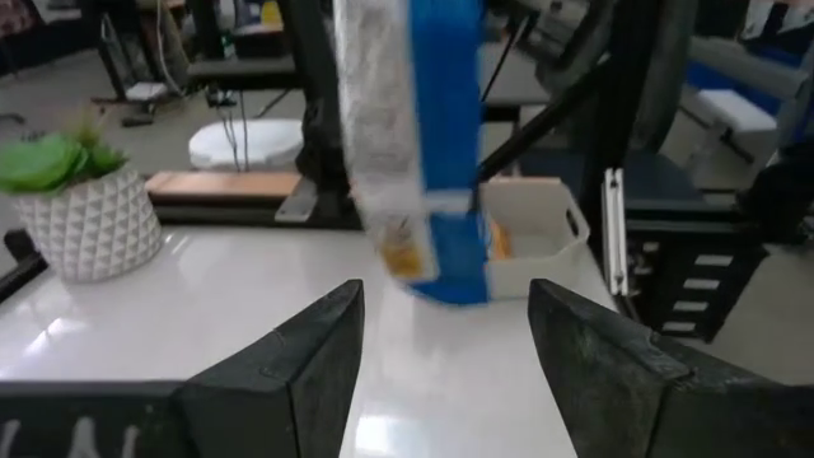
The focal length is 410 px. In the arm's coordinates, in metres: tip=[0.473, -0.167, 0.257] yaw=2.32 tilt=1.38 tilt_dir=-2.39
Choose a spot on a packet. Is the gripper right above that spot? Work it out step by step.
Packet: pixel (420, 153)
Going straight down, the gripper lands: below the picture
Gap right in the picture ≈ -0.007 m
Gap up in the picture ≈ 0.029 m
Picture right, in the arm's axes = (cos(yaw), sin(yaw)) = (cos(2.32), sin(2.32)) = (-0.681, 0.732)
Picture up, in the arm's axes = (-sin(yaw), cos(yaw)) = (-0.732, -0.681)
Move = gap right × picture right + gap up × picture up = -0.007 × (-0.681, 0.732) + 0.029 × (-0.732, -0.681) = (-0.016, -0.025) m
New position = tip + move = (0.473, -0.167) + (-0.016, -0.025) = (0.457, -0.192) m
Distance to move = √((-0.016)² + (-0.025)²) = 0.030 m
Lined up (within 0.02 m)? 0.030 ≥ 0.02, so no
